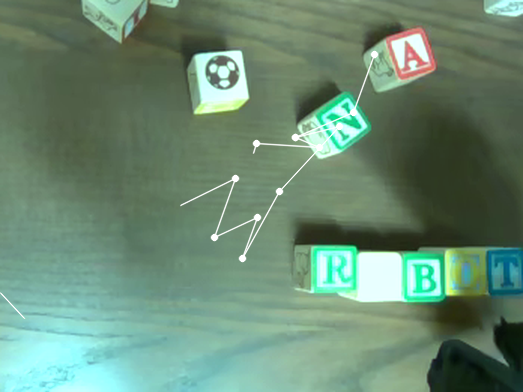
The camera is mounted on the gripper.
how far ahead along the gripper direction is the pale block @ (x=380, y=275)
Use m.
0.179 m

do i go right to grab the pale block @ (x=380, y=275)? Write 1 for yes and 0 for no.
1

